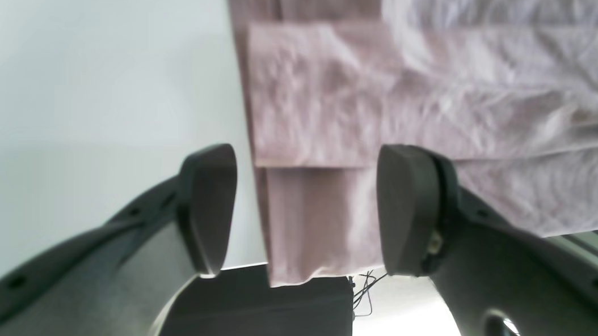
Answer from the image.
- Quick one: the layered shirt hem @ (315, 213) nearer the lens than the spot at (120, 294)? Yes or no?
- No.
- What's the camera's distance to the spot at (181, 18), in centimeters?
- I'd say 14.4 centimeters.
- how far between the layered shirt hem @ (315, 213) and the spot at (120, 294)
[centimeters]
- I'd say 12.3 centimeters.
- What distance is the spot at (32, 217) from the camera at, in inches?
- 6.8 inches or so.
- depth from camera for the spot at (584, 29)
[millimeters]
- Around 162 millimeters.
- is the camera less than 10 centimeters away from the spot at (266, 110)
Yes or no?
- No.
